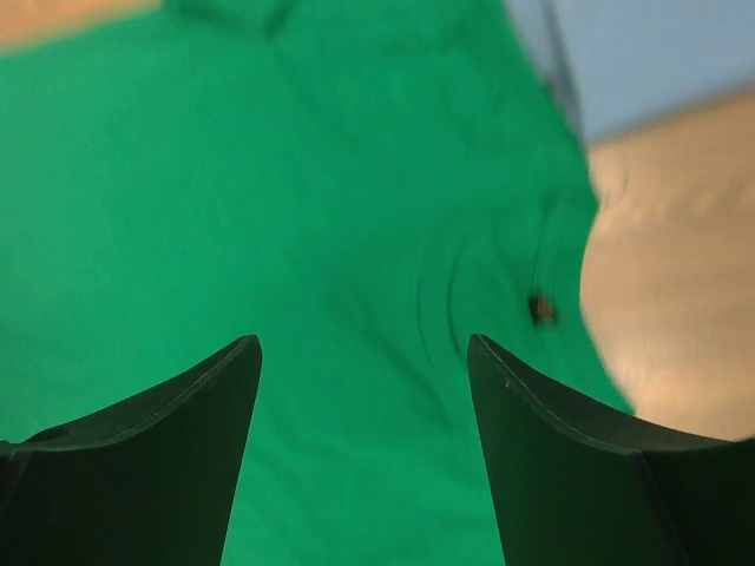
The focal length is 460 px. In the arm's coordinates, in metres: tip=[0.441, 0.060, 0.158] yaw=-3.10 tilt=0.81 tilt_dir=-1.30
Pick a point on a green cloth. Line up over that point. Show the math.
Green cloth: at (345, 182)
Where the gripper would land: (424, 298)
Gap right in the image ≈ -0.048 m
Gap up in the image ≈ 0.072 m
Image right, in the arm's axes = (cos(yaw), sin(yaw)) = (cos(-3.10), sin(-3.10)) = (-0.999, -0.042)
Image up, in the arm's axes = (-sin(yaw), cos(yaw)) = (0.042, -0.999)
Move = gap right × image right + gap up × image up = -0.048 × (-0.999, -0.042) + 0.072 × (0.042, -0.999) = (0.051, -0.070) m
Goal = tip + move = (0.441, 0.060) + (0.051, -0.070) = (0.492, -0.010) m
Length of the move = √(0.051² + (-0.070)²) = 0.087 m
Lined up before moving (within 0.02 m)? 0.087 ≥ 0.02, so no
